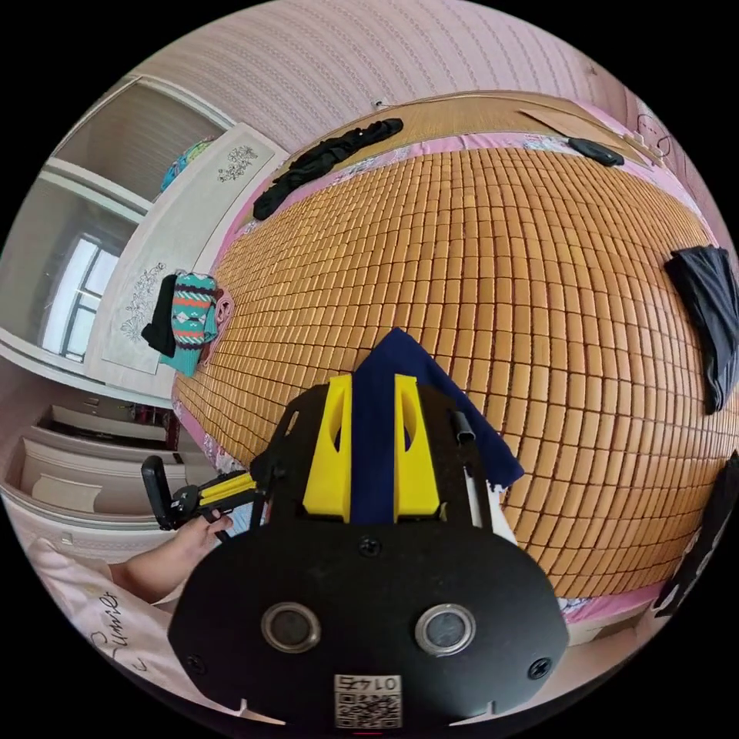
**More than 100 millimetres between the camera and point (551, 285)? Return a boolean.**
true

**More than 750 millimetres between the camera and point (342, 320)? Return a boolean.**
false

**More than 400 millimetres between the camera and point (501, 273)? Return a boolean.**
false

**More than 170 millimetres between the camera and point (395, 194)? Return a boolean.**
true

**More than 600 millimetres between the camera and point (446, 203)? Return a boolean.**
false

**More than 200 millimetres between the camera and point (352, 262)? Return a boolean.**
true

